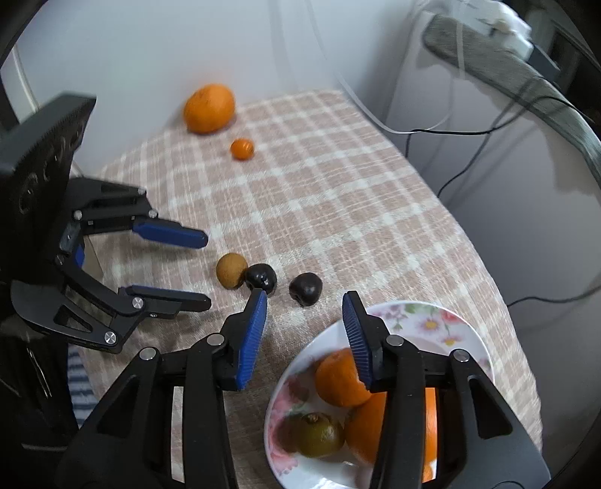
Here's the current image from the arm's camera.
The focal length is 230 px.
Prompt: I wonder if the surface at column 173, row 277 is further away from the camera than the surface at column 339, row 431.
(A) Yes (B) No
Response: (A) Yes

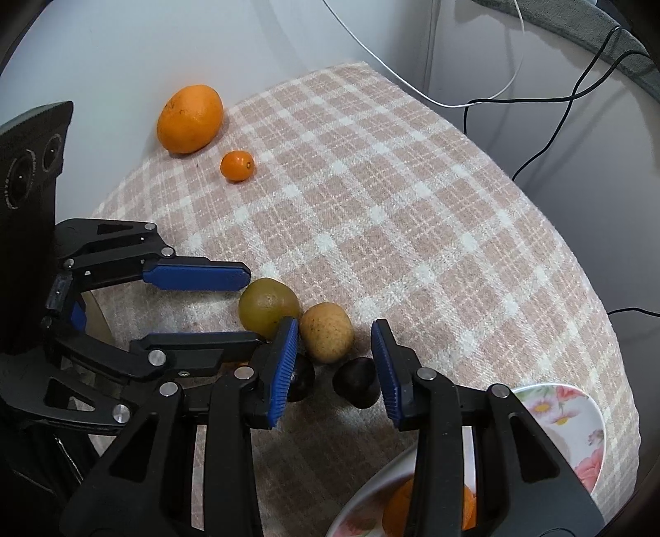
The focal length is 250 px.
Prompt: I wonder if the surface at column 302, row 394 is further away from the camera than the surface at column 504, row 275.
(A) No (B) Yes
Response: (A) No

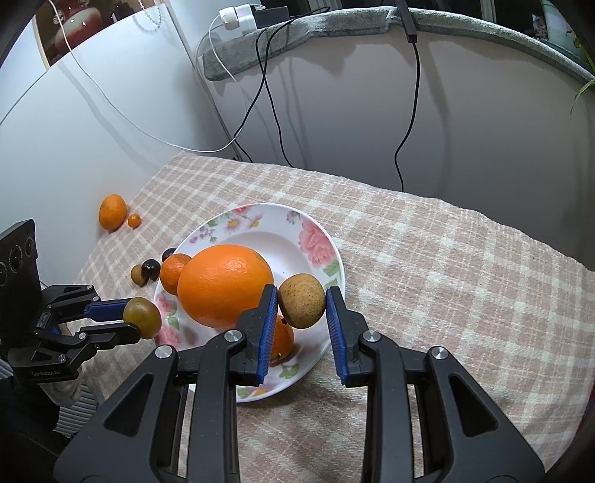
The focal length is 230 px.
Prompt: I wonder if the surface at column 307, row 278 is further away from the camera than the surface at column 216, row 126.
(A) No (B) Yes
Response: (A) No

